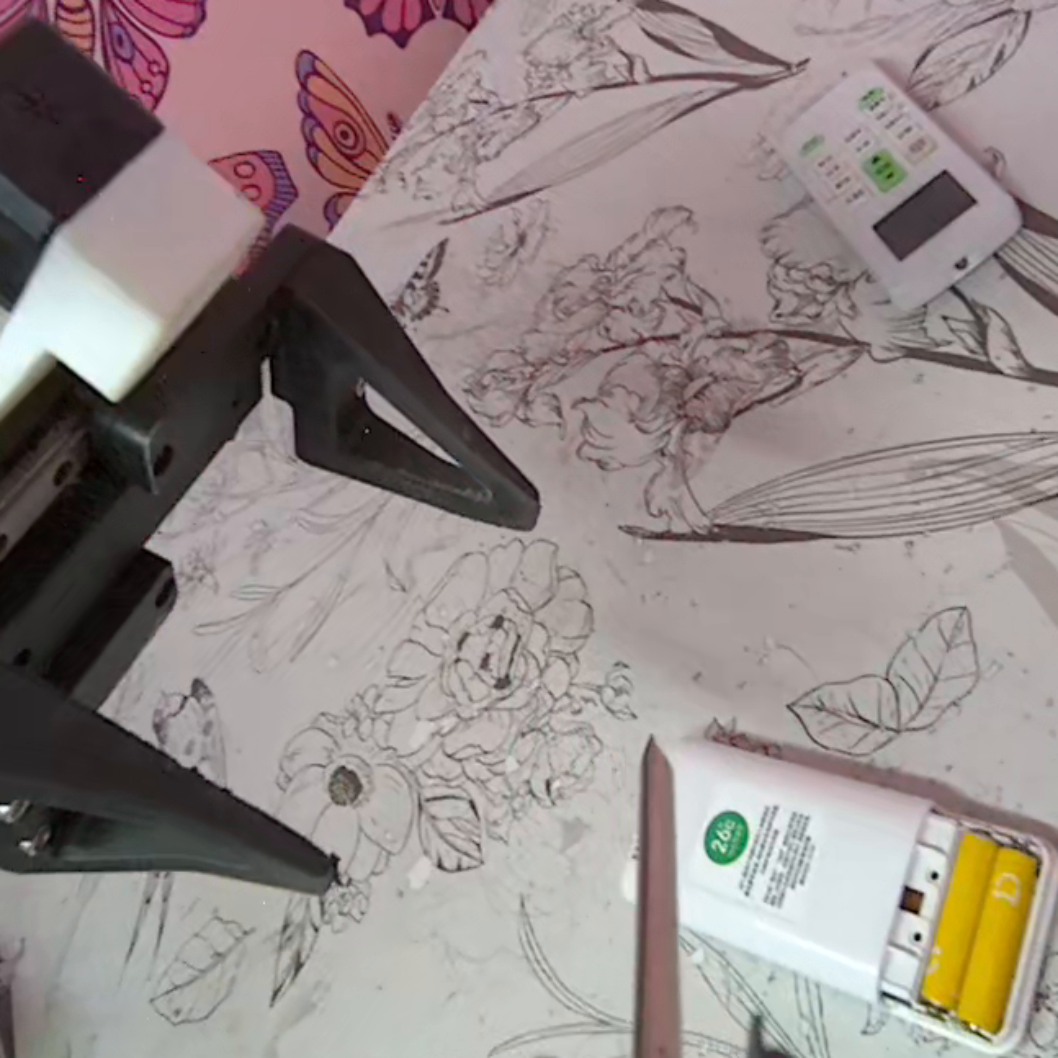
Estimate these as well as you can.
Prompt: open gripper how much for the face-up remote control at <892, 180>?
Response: My estimate is 55 millimeters.

